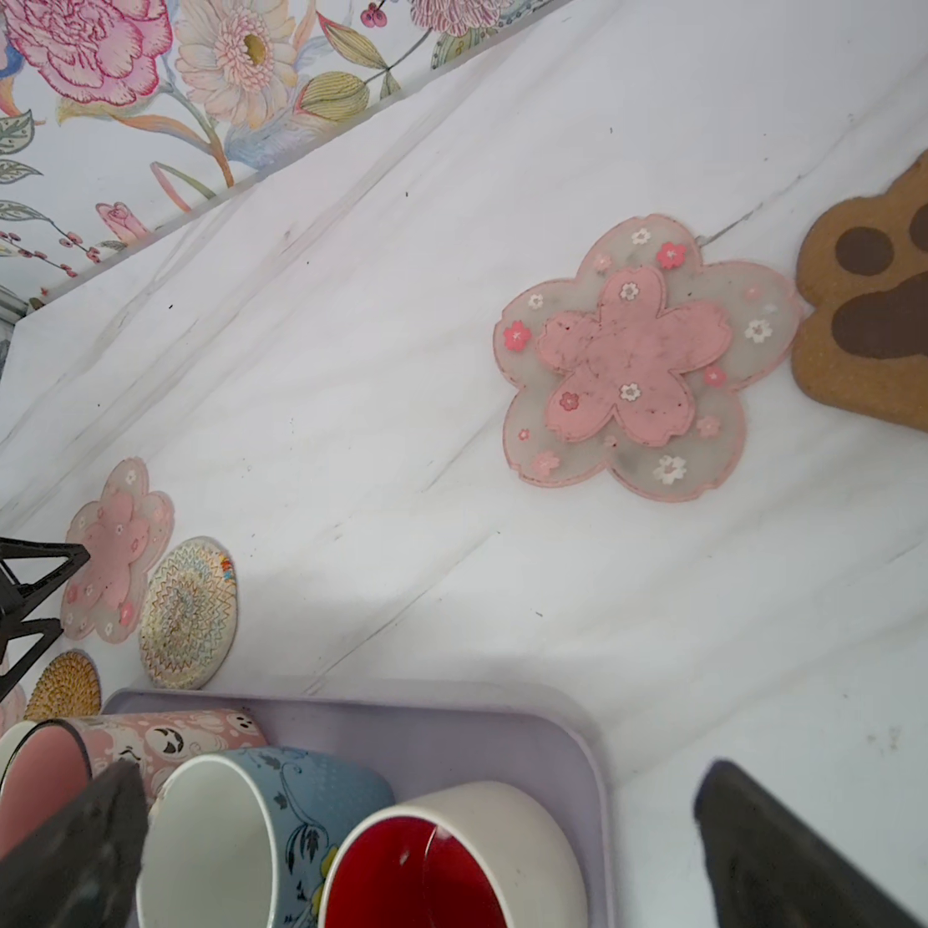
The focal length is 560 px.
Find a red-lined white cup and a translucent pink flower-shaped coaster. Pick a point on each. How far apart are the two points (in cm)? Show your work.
Red-lined white cup: pixel (455, 889), depth ≈ 26.2 cm
Translucent pink flower-shaped coaster: pixel (633, 346), depth ≈ 29.9 cm
Gap across the image ≈ 26.4 cm
Depth gap = 29.9 - 26.2 = 3.7 cm
Straight-line distance = √(gap across the image² + depth gap²) = √(26.4² + 3.7²) = 26.7 cm
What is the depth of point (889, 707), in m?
0.210
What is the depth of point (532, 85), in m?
0.391
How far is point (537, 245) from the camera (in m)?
0.351
